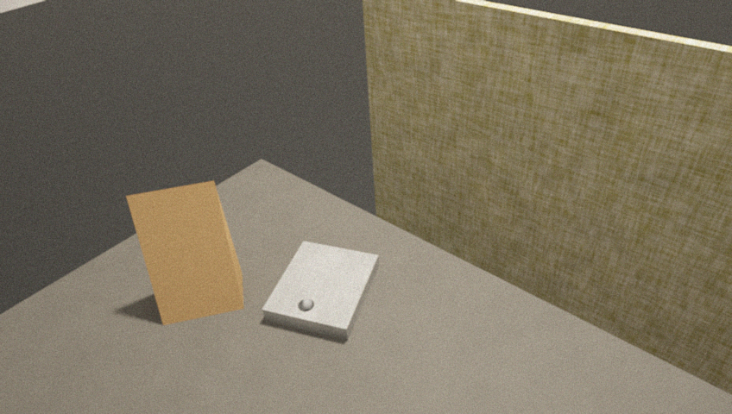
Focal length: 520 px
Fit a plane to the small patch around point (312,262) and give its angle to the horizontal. 0°
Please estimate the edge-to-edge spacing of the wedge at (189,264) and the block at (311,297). 0.039 m
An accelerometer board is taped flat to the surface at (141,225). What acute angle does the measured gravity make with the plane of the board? 22°
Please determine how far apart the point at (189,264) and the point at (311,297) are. 0.168 m
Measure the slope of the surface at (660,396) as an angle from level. 0°
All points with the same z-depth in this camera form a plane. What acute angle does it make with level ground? 51°
